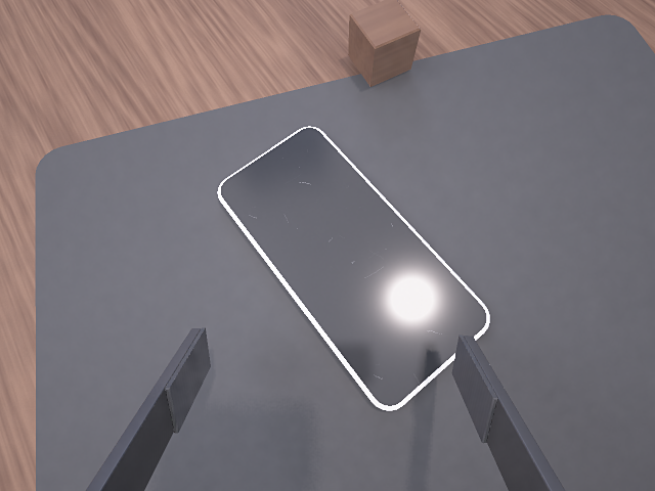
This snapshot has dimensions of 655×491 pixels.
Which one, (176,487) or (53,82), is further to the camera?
(53,82)

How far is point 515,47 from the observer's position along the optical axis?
217 millimetres

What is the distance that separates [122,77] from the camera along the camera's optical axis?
0.720 feet

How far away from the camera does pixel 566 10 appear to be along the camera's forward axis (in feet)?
0.740

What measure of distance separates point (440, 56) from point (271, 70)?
106mm

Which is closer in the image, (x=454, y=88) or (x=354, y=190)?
(x=354, y=190)

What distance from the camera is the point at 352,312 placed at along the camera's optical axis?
0.160 meters

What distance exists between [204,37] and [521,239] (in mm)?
231

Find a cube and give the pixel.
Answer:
(382, 41)

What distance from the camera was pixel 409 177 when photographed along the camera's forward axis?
0.626 feet

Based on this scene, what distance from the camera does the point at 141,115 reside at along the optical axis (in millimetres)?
210

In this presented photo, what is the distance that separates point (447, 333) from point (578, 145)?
135mm

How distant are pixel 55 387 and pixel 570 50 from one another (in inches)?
13.39

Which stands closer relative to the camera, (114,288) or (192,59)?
(114,288)

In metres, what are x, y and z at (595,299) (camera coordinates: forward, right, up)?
(0.167, 0.129, -0.026)

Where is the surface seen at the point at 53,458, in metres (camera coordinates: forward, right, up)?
(0.153, -0.121, -0.094)

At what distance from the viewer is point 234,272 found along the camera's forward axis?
0.177 metres

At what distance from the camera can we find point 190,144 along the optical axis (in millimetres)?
202

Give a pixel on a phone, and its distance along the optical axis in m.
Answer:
[353,266], 0.167 m
